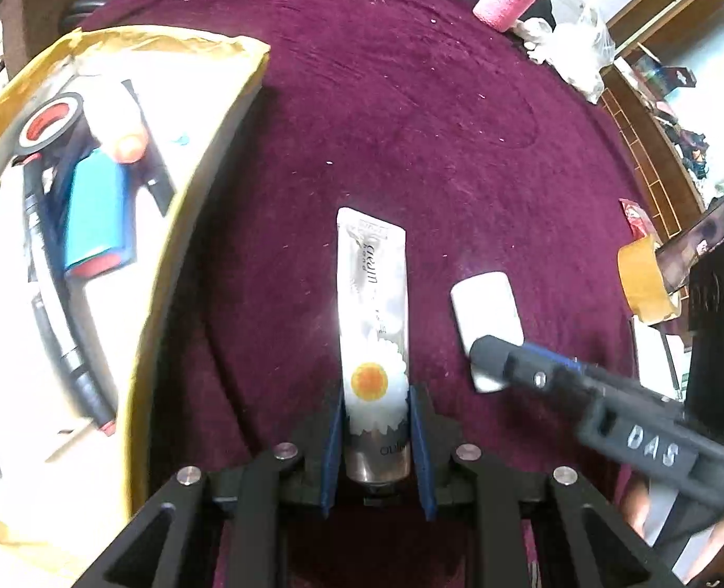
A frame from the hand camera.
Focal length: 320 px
**Estimate the camera's range to the surface at (291, 152).
Options: 17cm | 26cm | 39cm**
17cm

**Guess how far the surface at (587, 265) is from the lens.
Options: 25cm | 3cm | 7cm | 13cm**
25cm

**distance from camera to the surface at (364, 479)?
Options: 10cm | 3cm | 19cm | 5cm**
10cm

